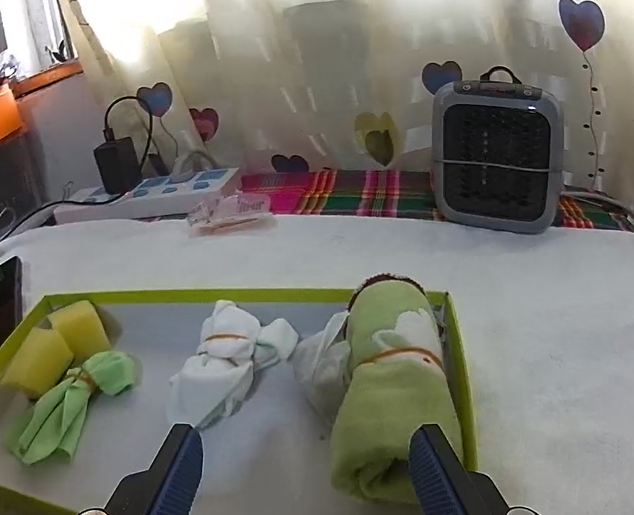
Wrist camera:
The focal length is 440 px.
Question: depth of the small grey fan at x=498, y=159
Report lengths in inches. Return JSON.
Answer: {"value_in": 13.7}

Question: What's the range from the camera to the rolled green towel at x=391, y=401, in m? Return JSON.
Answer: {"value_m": 0.158}

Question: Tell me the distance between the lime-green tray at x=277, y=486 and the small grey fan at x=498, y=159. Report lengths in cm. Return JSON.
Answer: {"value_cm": 30.9}

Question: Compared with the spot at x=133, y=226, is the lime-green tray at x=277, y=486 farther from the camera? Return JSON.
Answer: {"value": false}

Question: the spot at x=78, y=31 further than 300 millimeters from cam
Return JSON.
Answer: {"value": true}

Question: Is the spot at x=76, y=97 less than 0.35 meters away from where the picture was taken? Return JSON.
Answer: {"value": false}

